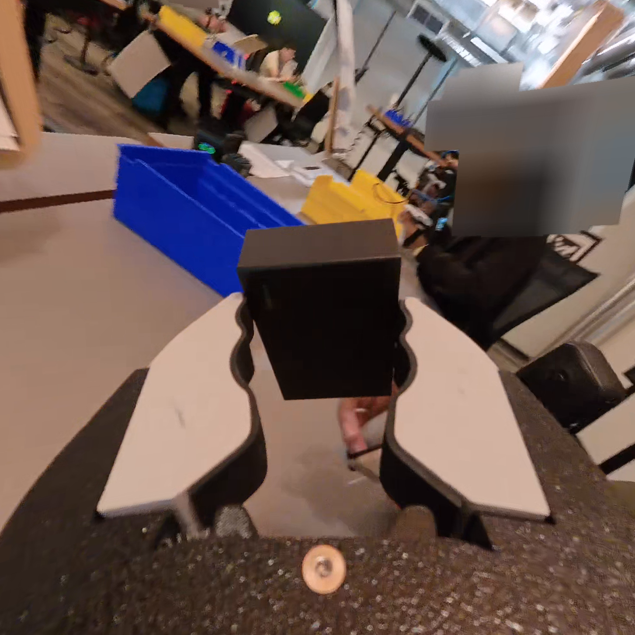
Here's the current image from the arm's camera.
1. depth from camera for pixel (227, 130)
0.887 m.
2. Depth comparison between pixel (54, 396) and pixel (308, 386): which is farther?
Pixel (54, 396).
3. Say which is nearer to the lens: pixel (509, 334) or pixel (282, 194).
Pixel (282, 194).
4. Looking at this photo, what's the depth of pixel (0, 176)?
0.461 m.
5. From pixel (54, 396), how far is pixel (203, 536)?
0.296 m.
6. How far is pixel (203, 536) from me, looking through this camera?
0.067 m.
